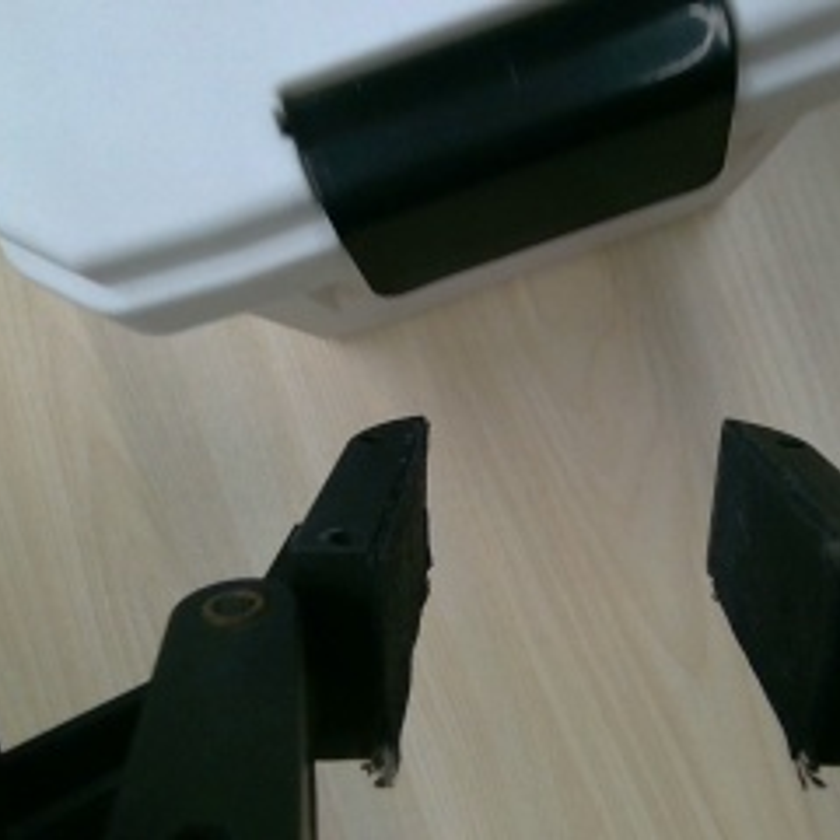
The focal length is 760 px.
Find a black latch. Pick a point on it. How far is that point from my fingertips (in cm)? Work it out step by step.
Where the fingertips would meet: at (555, 478), depth: about 11.2 cm
Black latch: at (526, 134), depth: about 11.5 cm
Ahead = object depth - fingertip depth = 11.5 - 11.2 = 0.3 cm
Right of the fingertips: about -0.4 cm
Down from the fingertips: about -5.2 cm
Distance = sqrt(ahead^2 + right^2 + down^2) = sqrt(0.3^2 + (-0.4)^2 + (-5.2)^2) = 5.2 cm
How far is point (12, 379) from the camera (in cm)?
26.7
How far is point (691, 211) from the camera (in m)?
0.249
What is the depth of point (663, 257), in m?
0.256
